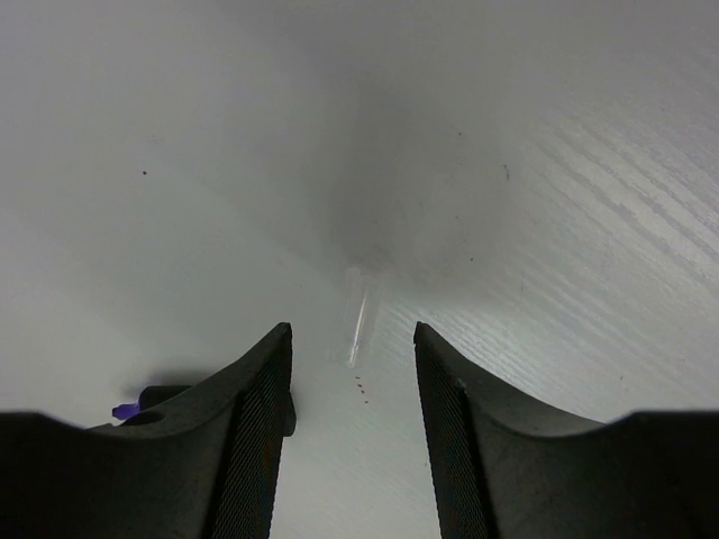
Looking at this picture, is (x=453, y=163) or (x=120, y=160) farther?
(x=120, y=160)

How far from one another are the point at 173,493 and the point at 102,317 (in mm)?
193

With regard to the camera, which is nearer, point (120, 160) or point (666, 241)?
point (666, 241)

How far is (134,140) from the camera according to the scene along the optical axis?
0.181 m

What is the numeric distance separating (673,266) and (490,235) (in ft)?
0.196

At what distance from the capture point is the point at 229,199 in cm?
17.8

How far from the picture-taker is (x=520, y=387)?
0.172 meters

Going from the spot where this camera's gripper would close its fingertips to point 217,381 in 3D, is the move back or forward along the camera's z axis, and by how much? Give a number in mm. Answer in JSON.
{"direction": "back", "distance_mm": 54}

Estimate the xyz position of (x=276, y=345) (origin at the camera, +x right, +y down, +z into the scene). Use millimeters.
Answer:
(-22, 20, 120)

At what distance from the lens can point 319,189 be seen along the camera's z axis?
16.7cm

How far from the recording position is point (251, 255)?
0.184 metres

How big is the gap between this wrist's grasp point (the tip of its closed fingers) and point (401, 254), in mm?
37

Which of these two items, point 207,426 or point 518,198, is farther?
point 518,198

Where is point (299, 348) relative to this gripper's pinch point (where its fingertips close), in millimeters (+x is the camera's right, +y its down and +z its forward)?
(-24, 14, 44)

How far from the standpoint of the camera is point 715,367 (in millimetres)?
151

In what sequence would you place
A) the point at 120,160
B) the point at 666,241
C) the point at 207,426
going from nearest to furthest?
the point at 207,426 → the point at 666,241 → the point at 120,160

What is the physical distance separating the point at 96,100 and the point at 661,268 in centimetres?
22.4

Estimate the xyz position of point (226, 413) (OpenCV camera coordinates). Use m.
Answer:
(-0.023, 0.025, 0.076)

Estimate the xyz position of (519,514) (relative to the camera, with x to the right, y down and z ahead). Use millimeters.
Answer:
(23, 34, 60)

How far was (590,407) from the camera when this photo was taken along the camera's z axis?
0.167 m

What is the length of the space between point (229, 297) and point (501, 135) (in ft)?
0.421

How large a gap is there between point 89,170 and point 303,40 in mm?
113

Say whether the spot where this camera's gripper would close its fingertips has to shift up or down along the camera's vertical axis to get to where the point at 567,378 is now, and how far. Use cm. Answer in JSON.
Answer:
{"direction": "down", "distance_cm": 2.1}

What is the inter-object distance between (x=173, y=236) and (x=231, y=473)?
0.138 metres

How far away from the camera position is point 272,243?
0.180 meters

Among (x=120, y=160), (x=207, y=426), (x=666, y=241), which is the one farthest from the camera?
(x=120, y=160)

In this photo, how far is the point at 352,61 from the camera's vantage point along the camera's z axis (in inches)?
5.88
